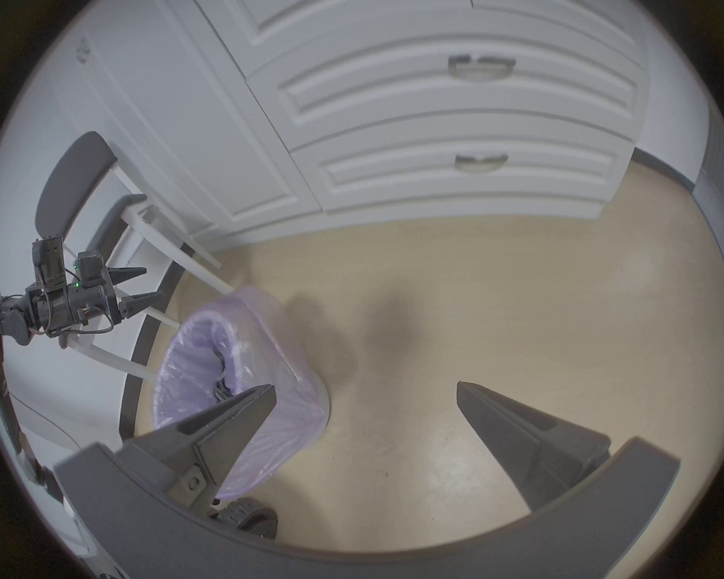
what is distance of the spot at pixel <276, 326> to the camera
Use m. 0.224 meters
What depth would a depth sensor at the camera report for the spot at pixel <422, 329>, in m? 0.368 meters
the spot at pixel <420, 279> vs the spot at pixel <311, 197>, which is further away the spot at pixel <311, 197>
